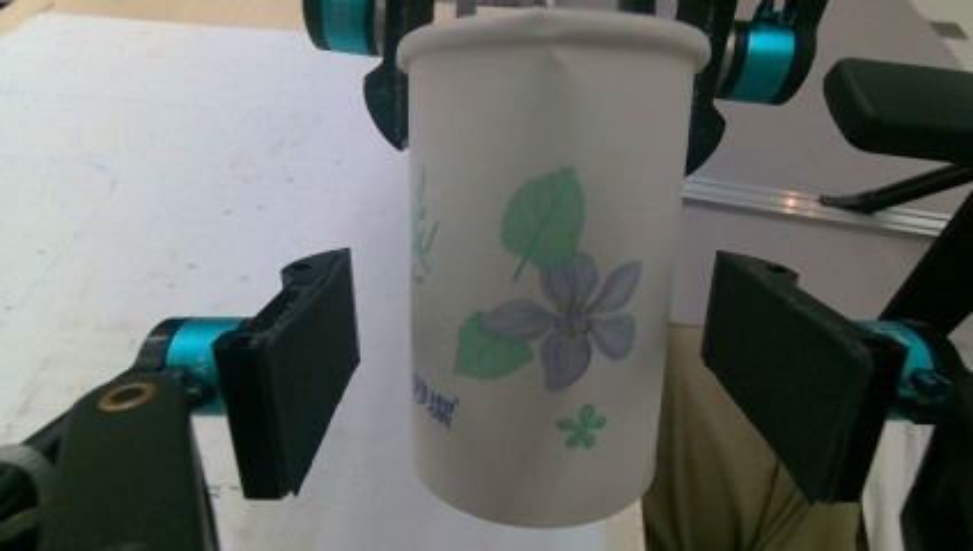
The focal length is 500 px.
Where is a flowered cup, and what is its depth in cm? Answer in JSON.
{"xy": [551, 90], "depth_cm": 7.0}
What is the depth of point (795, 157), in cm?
133.4
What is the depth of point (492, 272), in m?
0.093
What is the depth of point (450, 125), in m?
0.076
